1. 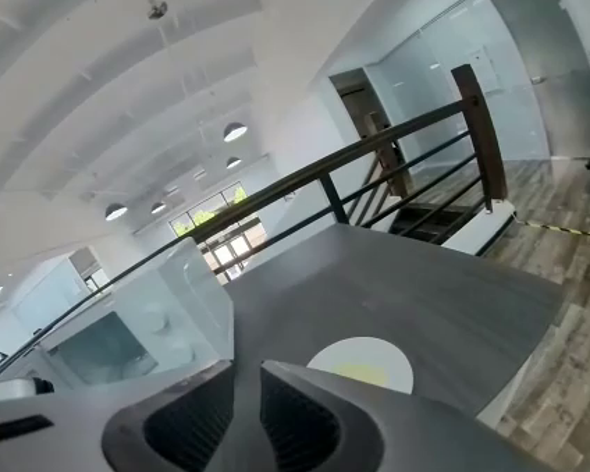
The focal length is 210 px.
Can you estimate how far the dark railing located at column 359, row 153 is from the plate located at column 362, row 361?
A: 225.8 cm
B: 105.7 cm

B

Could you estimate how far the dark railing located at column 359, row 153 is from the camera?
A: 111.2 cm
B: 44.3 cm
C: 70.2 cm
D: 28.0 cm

A

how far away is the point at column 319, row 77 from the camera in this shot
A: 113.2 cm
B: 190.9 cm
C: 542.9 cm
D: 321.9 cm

D

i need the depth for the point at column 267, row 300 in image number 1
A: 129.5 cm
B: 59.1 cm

B

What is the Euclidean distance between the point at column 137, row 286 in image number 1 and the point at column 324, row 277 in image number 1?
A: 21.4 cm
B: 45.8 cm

B

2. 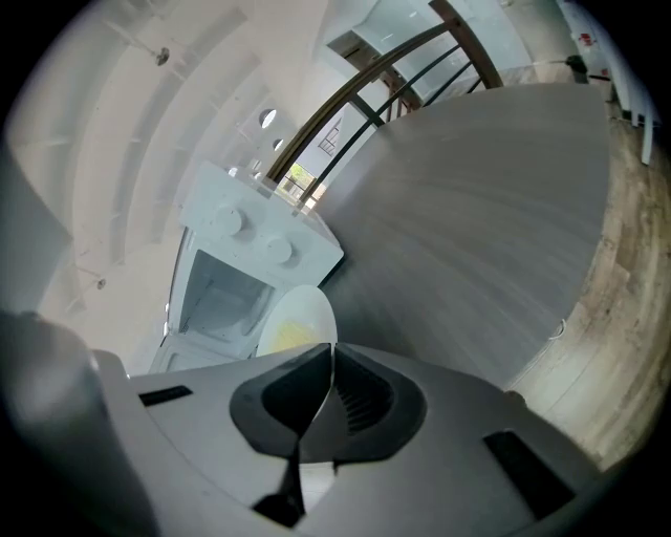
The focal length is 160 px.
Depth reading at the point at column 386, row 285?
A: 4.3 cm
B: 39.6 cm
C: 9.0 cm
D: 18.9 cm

D

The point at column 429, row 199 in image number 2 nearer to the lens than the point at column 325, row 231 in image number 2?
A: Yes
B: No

A

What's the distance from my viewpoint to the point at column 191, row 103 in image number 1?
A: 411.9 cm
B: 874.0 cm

A

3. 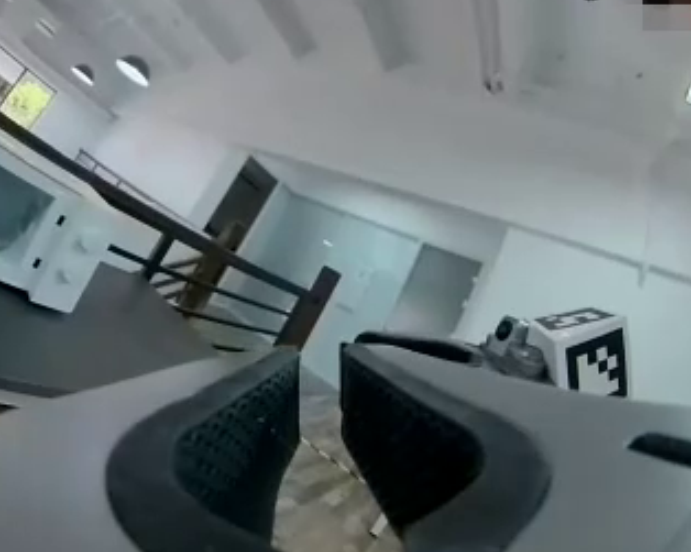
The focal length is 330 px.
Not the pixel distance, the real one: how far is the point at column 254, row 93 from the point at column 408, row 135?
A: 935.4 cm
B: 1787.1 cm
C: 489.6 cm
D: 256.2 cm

D

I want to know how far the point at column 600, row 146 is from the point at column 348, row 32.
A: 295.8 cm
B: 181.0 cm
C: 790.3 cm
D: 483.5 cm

A

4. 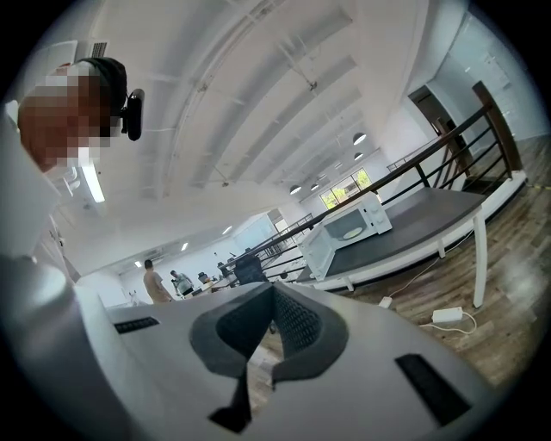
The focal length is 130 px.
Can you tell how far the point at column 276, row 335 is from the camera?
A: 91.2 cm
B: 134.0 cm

B

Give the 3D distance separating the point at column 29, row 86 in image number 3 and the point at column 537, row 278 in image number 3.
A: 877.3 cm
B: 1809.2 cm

A

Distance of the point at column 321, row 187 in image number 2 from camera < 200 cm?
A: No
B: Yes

B

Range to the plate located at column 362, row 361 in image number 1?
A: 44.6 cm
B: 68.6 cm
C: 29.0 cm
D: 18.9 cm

C

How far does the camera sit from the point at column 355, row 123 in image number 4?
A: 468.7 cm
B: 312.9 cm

A

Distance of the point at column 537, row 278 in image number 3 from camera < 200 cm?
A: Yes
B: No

B

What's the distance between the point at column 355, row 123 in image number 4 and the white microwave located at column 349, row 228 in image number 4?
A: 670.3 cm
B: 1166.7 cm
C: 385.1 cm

A

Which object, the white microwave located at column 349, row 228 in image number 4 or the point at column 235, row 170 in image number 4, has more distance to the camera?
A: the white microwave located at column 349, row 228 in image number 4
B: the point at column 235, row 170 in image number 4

B

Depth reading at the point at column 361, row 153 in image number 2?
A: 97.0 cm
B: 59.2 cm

B

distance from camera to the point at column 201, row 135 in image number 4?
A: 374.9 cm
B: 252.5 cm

B

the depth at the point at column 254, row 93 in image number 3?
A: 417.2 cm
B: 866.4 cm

A

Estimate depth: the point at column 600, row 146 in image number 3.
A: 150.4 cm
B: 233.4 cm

B

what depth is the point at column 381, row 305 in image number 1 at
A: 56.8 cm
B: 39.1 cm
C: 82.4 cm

B

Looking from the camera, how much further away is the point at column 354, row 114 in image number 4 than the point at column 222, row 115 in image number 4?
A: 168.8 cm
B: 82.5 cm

A

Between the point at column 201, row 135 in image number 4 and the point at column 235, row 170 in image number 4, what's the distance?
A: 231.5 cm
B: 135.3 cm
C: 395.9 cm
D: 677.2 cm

A

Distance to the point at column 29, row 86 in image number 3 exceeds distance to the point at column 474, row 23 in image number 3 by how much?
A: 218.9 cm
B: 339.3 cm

A

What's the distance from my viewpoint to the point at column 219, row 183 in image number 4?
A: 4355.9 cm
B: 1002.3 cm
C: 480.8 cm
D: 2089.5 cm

C

